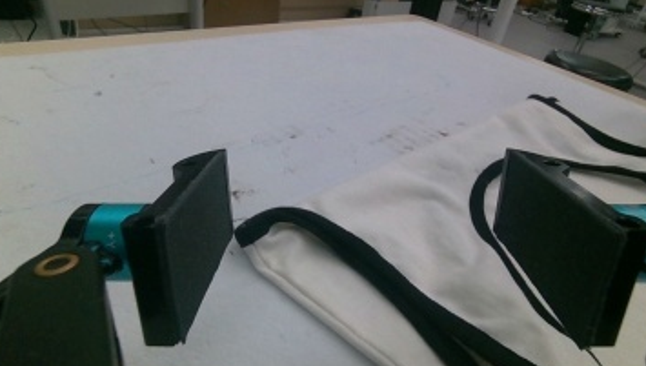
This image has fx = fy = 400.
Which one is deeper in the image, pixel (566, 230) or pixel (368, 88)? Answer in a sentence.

Looking at pixel (368, 88) and pixel (566, 230), the one further back is pixel (368, 88).

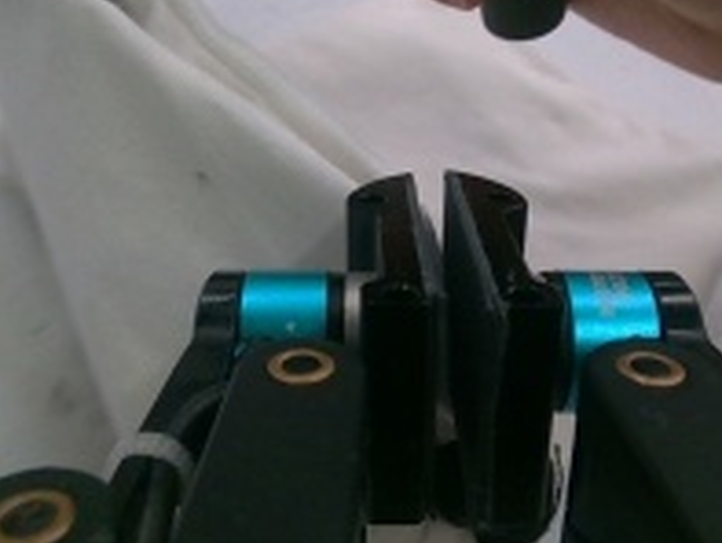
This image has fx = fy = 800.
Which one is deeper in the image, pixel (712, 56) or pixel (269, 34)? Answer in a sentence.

Looking at pixel (269, 34) and pixel (712, 56), the one further back is pixel (269, 34).

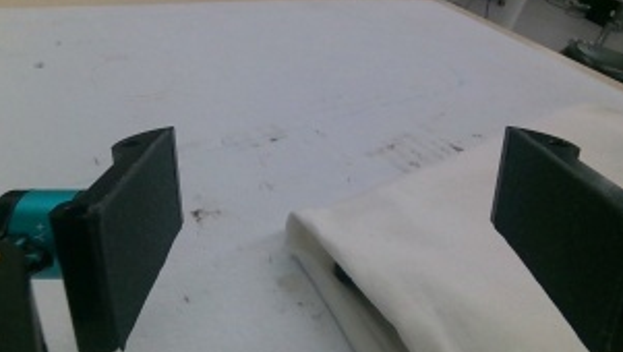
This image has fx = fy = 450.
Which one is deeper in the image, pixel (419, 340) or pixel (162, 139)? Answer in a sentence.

Looking at pixel (162, 139) and pixel (419, 340), the one further back is pixel (419, 340).

